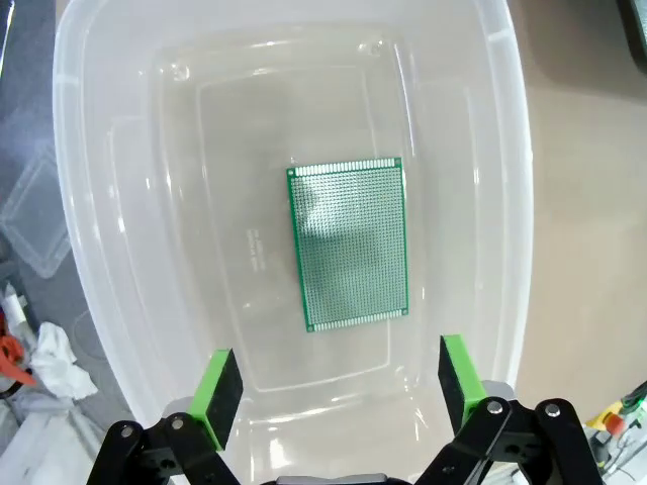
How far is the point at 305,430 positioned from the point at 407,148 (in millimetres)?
245

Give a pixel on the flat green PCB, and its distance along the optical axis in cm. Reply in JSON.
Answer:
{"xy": [348, 246], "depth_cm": 25.7}

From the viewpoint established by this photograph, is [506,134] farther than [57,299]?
No

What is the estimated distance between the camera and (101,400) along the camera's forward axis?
1105 millimetres

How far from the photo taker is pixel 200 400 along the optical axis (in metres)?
0.11

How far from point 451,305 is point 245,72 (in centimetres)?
22.5

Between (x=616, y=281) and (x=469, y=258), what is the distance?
263 mm

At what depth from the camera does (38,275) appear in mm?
964

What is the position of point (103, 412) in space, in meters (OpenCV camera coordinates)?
(-0.835, 0.626, 1.116)

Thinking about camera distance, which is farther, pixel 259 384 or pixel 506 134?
pixel 259 384

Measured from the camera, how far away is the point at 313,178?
0.24 meters

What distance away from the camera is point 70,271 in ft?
3.24

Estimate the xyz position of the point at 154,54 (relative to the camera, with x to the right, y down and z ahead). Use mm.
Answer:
(-112, -128, 201)

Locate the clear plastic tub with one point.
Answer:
(505,201)

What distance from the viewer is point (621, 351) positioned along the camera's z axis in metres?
0.36

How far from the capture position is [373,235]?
0.850 feet

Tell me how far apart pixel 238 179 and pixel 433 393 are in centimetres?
24.7

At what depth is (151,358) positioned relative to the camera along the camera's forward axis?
25.0 cm

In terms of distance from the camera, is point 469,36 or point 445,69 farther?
point 445,69
